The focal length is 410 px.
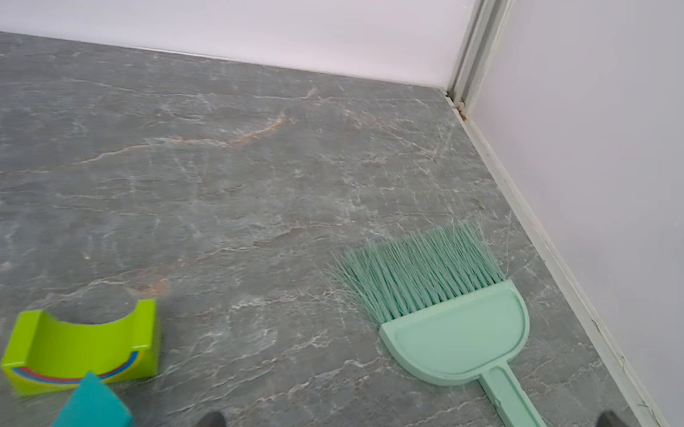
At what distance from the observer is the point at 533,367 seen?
0.277 m

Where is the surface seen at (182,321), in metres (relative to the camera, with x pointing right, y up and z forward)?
(-0.094, -0.061, 0.270)

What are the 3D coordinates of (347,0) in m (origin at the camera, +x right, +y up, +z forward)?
(0.010, 0.236, 0.490)

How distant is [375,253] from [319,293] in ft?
0.181

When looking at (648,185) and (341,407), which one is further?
(648,185)

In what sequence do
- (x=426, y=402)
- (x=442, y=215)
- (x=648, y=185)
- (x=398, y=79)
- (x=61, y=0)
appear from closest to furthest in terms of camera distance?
(x=426, y=402) < (x=648, y=185) < (x=442, y=215) < (x=61, y=0) < (x=398, y=79)

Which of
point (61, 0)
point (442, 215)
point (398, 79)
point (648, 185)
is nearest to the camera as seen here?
point (648, 185)

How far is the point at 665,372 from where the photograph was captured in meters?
0.271

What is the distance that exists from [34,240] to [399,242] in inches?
9.67

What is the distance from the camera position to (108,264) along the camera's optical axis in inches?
11.47

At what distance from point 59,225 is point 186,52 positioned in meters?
0.261

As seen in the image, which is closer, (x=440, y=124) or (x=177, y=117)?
(x=177, y=117)

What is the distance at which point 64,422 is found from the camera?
0.200 metres

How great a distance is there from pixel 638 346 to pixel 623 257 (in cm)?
6.7

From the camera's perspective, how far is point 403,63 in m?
0.547

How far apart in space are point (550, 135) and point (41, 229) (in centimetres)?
44.0

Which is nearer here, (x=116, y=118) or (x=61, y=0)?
(x=116, y=118)

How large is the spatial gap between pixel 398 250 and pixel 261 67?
30.3cm

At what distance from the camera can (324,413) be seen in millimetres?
241

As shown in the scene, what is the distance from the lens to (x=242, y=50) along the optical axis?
506 millimetres

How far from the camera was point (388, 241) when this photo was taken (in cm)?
34.2

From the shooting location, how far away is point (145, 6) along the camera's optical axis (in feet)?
1.531

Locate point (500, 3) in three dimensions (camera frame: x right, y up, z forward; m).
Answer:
(0.203, 0.249, 0.494)
